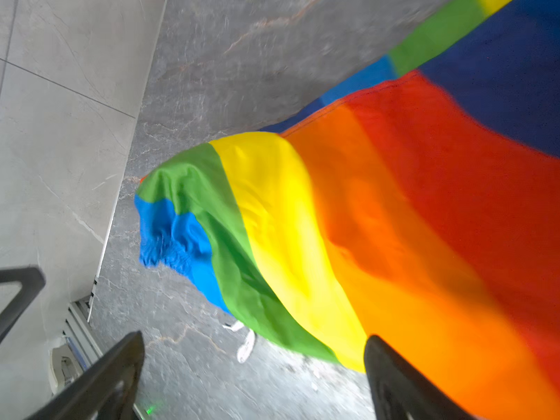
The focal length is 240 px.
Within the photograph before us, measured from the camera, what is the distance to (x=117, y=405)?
0.071 m

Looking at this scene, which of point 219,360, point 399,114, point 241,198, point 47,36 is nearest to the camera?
point 241,198

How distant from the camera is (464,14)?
21.9 centimetres

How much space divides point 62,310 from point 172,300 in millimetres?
378

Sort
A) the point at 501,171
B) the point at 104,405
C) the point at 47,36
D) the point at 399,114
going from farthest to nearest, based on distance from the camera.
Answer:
the point at 47,36
the point at 399,114
the point at 501,171
the point at 104,405

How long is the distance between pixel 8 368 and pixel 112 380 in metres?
0.710

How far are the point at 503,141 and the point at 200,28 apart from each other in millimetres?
412

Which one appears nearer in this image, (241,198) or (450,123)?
(241,198)

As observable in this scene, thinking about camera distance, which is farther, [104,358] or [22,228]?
[22,228]

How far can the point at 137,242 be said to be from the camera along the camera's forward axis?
40.9 cm

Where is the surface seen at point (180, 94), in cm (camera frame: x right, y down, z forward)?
(-17.1, -18.3, 38.3)

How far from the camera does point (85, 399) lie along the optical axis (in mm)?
56

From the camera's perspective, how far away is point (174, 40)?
400mm

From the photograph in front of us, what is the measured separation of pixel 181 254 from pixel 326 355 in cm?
14.1

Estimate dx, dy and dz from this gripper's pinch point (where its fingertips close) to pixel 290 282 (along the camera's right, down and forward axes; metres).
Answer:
(0.017, -0.004, 0.070)

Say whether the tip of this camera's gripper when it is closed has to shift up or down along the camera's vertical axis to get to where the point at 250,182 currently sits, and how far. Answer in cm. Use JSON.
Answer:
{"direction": "up", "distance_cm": 6.9}

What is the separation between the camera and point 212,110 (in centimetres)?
34.6

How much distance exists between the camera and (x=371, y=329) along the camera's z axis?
0.545ft

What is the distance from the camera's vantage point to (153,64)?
42.4 cm

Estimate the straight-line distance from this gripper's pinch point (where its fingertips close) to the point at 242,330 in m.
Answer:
0.226

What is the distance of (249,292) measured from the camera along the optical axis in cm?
18.9

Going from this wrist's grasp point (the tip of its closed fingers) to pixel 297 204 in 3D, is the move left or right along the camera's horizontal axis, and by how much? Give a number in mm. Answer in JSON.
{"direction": "right", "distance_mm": 22}

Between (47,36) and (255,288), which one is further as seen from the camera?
(47,36)

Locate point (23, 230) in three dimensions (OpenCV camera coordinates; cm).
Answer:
(-49.2, 3.6, 40.0)

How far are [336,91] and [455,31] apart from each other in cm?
10.2

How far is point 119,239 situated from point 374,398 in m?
0.492

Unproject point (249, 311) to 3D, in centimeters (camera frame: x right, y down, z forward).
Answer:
(-2.6, 7.7, 18.8)
